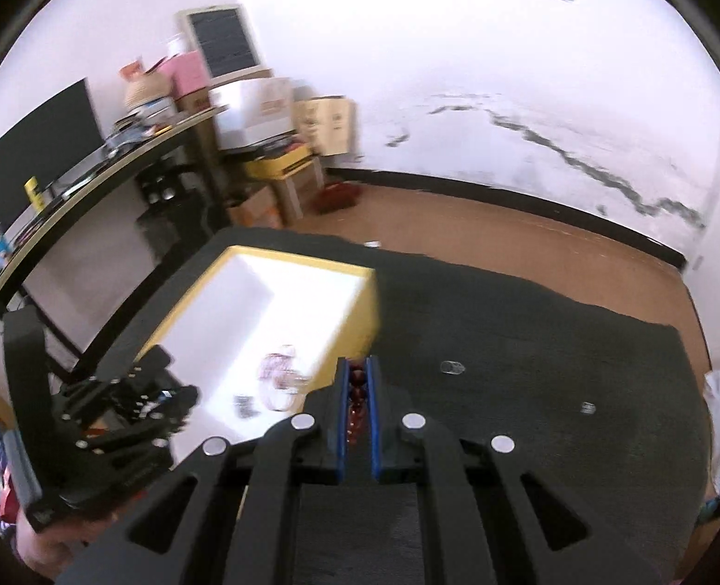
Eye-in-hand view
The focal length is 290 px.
Q: For this image, determine the depth of the point at (196, 411). A rough figure will do.
A: 34 centimeters
Q: Relative to the camera, is the point at (348, 282) farther off than the point at (459, 249)? Answer yes or no.
A: no
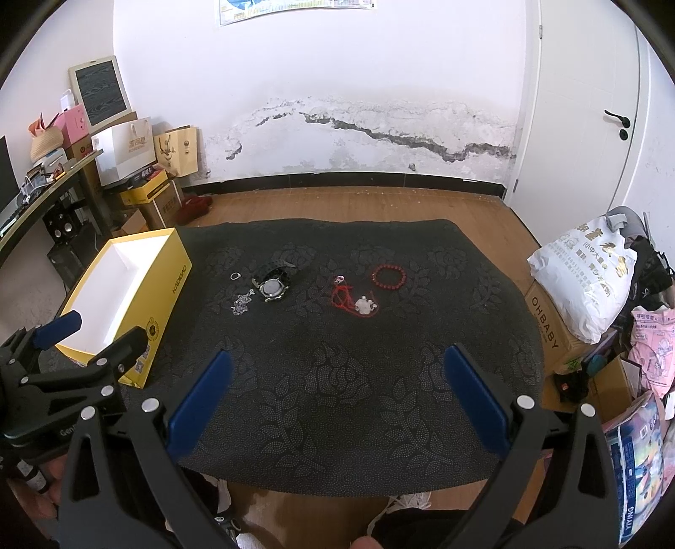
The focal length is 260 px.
Q: For this image, determine the depth of the point at (346, 381). A rough figure will do.
A: 35 centimeters
Q: Relative to the camera, is the point at (490, 238) farther off than the point at (365, 277)? Answer yes or no.
A: yes
